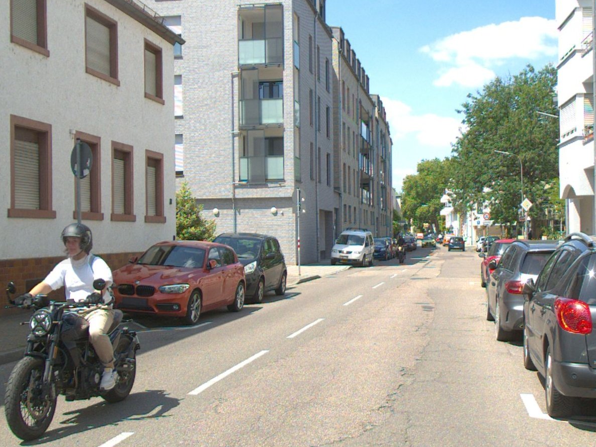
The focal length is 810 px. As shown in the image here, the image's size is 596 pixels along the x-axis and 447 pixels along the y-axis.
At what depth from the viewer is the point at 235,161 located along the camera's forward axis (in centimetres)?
4115

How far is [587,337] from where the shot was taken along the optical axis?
625 cm

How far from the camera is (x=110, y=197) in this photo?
772 inches

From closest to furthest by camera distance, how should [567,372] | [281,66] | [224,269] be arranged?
[567,372] → [224,269] → [281,66]

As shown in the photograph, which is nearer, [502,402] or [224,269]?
[502,402]

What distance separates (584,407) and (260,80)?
37.5 meters

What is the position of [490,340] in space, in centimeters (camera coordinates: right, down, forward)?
(278, 162, 1163)

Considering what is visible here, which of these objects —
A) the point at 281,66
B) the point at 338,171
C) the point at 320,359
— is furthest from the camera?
the point at 338,171

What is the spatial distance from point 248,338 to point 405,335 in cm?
230

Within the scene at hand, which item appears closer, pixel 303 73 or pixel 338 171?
pixel 303 73

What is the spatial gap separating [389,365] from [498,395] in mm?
1842

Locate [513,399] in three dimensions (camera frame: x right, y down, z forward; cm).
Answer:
(195, 151, 723)

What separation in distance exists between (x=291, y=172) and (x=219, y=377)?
32.4m

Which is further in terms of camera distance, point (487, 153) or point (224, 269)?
point (487, 153)

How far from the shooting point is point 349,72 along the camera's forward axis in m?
62.6

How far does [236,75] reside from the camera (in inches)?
1623

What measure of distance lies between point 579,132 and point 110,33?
615 inches

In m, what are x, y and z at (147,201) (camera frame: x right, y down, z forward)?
(-4.00, -0.57, 21.86)

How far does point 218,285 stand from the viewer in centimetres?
1624

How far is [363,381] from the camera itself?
804 cm

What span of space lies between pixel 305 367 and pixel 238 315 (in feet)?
24.4

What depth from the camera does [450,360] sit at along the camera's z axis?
375 inches

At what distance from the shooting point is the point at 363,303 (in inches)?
700
